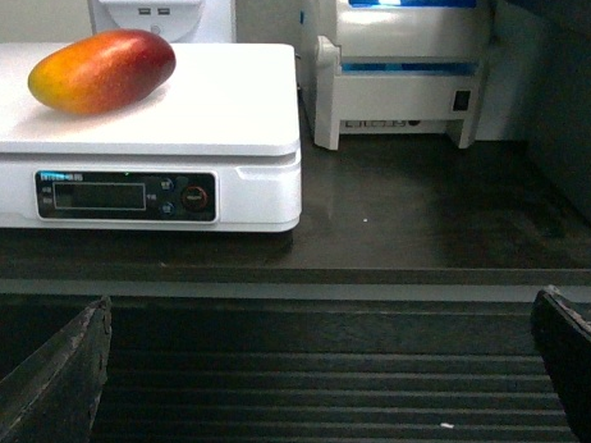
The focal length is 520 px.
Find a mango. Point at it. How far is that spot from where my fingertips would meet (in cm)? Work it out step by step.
Where the fingertips would meet: pixel (313, 315), depth ≈ 10.1 cm
Mango: pixel (100, 71), depth ≈ 37.7 cm
Forward = object depth − fingertip depth = 37.7 − 10.1 = 27.6 cm
Right of the fingertips ≈ -13.1 cm
Down from the fingertips ≈ -11.6 cm
Distance = √(forward² + right² + down²) = √(27.6² + (-13.1)² + (-11.6)²) = 32.7 cm
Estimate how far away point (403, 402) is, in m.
0.440
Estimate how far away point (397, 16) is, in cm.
48.7
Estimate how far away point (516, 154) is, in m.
0.546
